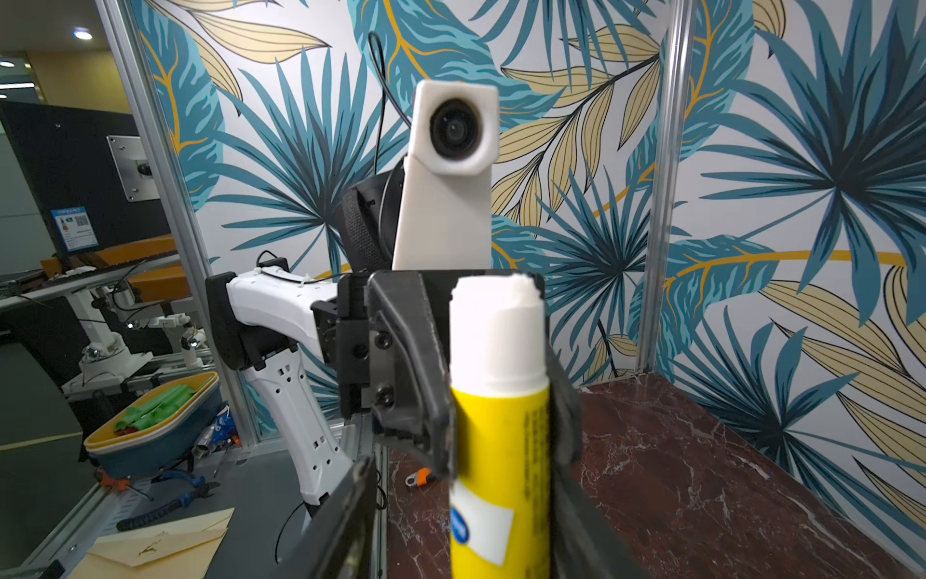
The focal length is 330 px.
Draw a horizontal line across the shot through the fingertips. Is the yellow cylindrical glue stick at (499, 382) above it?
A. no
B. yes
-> B
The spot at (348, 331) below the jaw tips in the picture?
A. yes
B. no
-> B
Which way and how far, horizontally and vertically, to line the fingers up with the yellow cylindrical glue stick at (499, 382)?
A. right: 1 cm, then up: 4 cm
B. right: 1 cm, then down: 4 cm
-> A
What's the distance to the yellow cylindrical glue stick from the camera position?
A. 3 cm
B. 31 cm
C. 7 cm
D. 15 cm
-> C
